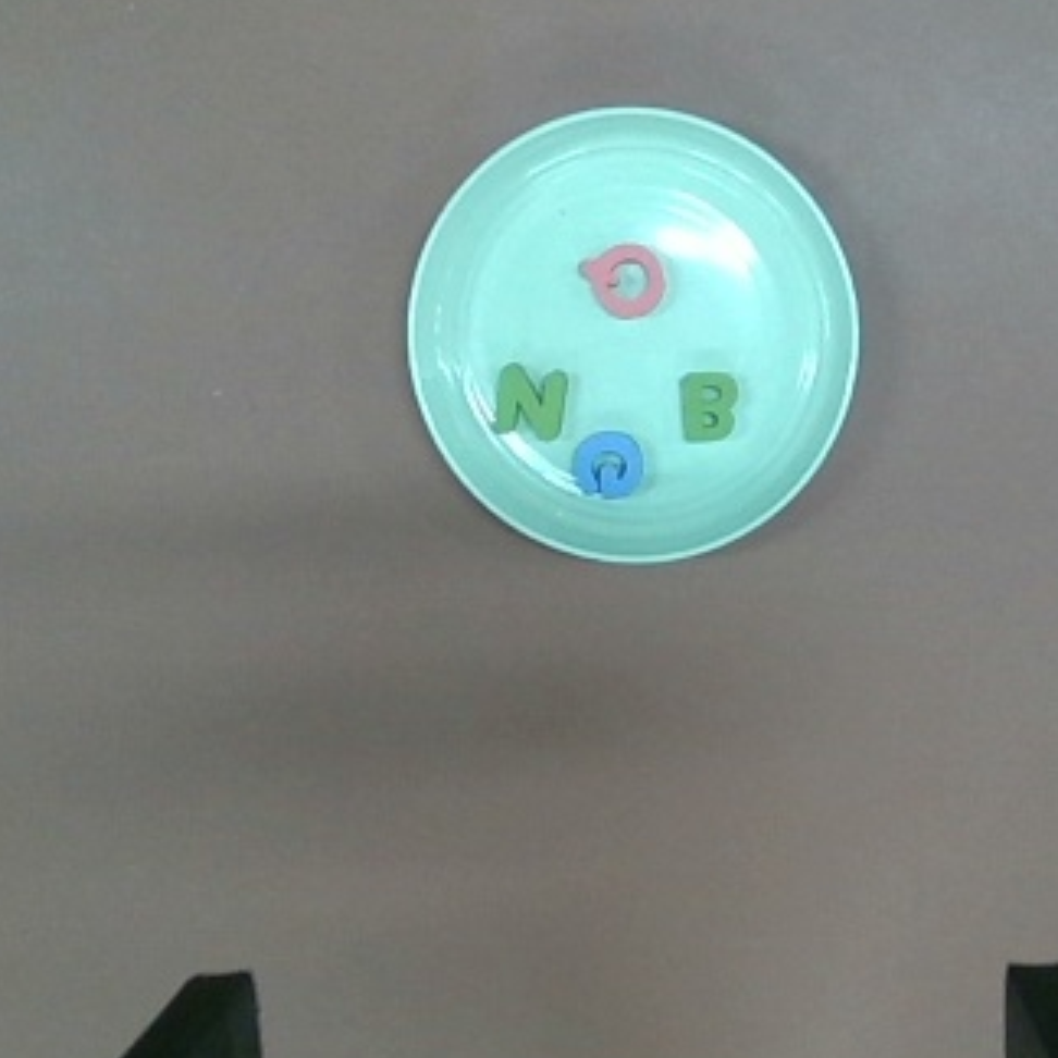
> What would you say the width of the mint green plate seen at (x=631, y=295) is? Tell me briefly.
About 197 millimeters across.
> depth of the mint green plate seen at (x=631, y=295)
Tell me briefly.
Roughly 572 millimeters from the viewpoint.
